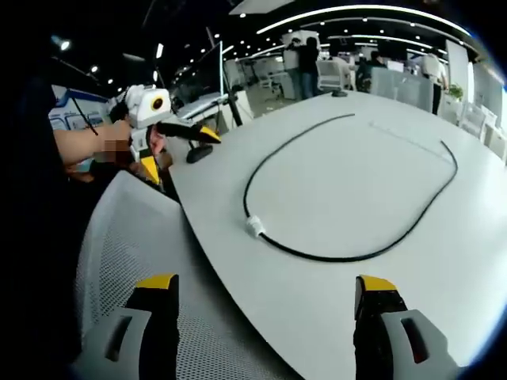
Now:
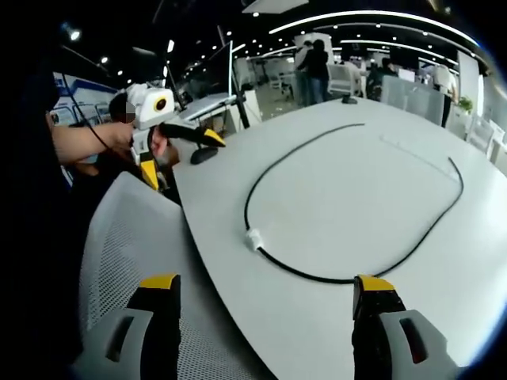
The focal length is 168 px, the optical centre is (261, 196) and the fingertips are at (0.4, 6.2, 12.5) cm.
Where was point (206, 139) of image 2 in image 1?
[202, 136]
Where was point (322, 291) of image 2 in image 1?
[324, 271]
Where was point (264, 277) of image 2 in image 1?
[266, 262]
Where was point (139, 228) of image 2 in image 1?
[140, 225]
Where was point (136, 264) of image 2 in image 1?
[137, 260]
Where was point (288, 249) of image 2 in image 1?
[289, 233]
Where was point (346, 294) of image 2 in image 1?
[348, 272]
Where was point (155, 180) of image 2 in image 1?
[156, 174]
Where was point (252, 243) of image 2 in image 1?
[253, 230]
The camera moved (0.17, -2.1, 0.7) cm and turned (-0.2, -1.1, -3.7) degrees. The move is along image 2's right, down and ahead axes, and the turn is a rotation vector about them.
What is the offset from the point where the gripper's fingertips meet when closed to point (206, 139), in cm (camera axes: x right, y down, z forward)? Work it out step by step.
Match in image 1: (202, 136)
Lens distortion: small
With the camera's turn undone = (202, 136) rotated by (0.2, 1.1, 3.7) degrees = (210, 132)
Shift in y = 132 - 139 = -7 px, too small to triangulate
Estimated depth ≈ 29.4 cm
Right of the camera ≈ -10.4 cm
Down from the camera ≈ -10.9 cm
Offset = (right, down, depth) - fingertips = (-10.4, -10.9, 29.4) - (0.4, 6.2, 12.5) = (-10.8, -17.1, 16.9) cm
Between the fingers? no
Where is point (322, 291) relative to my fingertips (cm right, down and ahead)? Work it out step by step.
Match in image 1: (324, 271)
Lens distortion: too large to triangulate
Estimated depth ≈ 17.5 cm
Right of the camera ≈ 7.6 cm
Down from the camera ≈ 11.9 cm
Offset = (right, down, depth) - fingertips = (7.6, 11.9, 17.5) - (0.4, 6.2, 12.5) = (7.2, 5.7, 5.0) cm
Between the fingers? no
